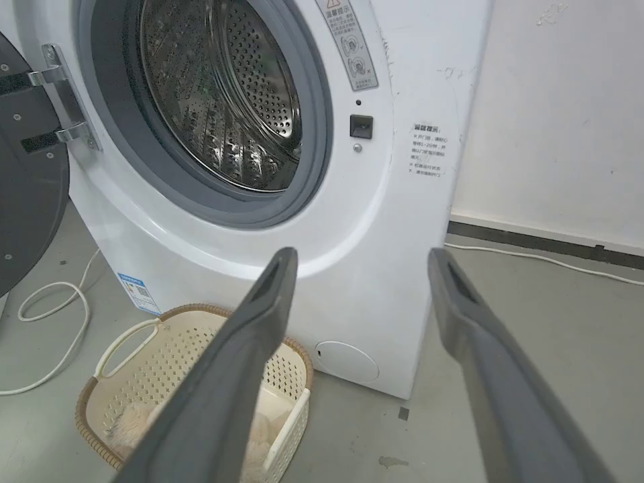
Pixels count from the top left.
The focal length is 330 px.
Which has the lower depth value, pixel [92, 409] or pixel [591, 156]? When pixel [92, 409] and pixel [591, 156] are compared by distance to the camera, the closer is pixel [92, 409].
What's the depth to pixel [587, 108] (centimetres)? The distance between the lens and pixel [587, 108] is 62.0 cm.
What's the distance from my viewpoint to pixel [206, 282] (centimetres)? Pixel [206, 282] has a depth from the camera of 56.5 cm.
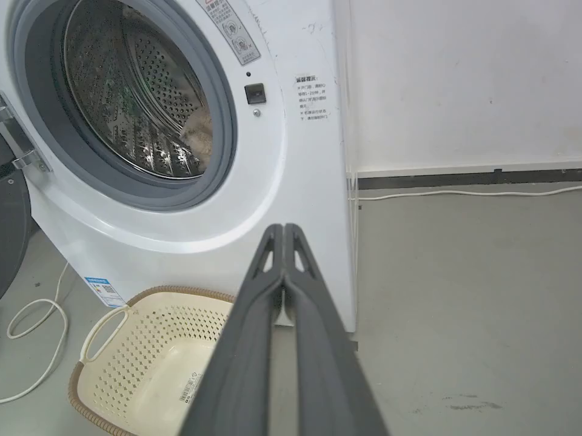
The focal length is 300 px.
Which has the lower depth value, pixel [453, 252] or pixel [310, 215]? When pixel [453, 252] and pixel [310, 215] are compared by distance to the camera, the closer is pixel [310, 215].
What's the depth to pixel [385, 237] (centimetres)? The distance between the lens and pixel [385, 237] is 80.5 cm.
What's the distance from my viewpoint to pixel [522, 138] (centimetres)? Pixel [522, 138] has a depth from the camera of 80.0 cm.
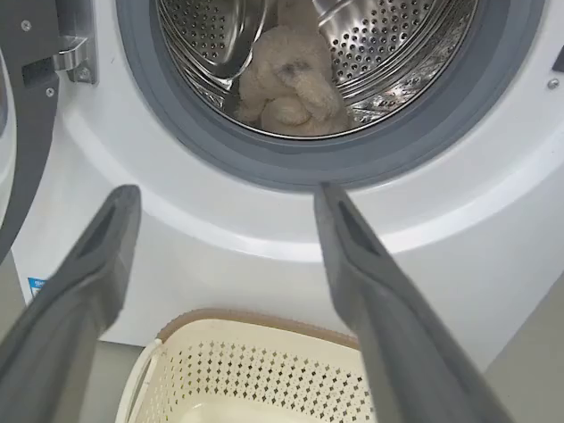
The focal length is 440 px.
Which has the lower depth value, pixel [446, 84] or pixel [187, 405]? When pixel [446, 84] and pixel [187, 405] are compared by distance to the camera, the closer is pixel [446, 84].
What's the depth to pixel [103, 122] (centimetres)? The distance between the lens and pixel [103, 122] is 40.0 cm.
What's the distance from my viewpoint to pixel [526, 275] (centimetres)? Pixel [526, 275] has a depth from the camera of 49.8 cm.
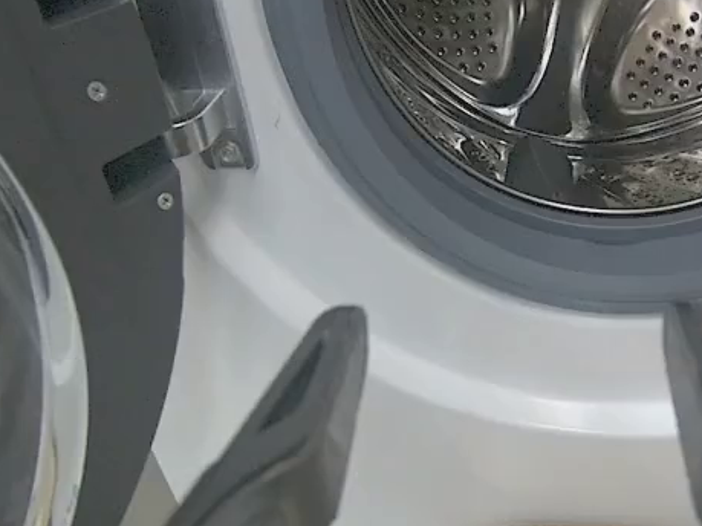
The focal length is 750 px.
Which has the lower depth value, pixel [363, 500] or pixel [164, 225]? When pixel [363, 500] and pixel [164, 225] are compared by distance to the camera, the closer is pixel [164, 225].
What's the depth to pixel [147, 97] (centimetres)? The distance between the lens and pixel [147, 97] is 33.2 cm.
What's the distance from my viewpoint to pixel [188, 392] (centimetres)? Pixel [188, 392] has a depth from the camera of 48.6 cm.
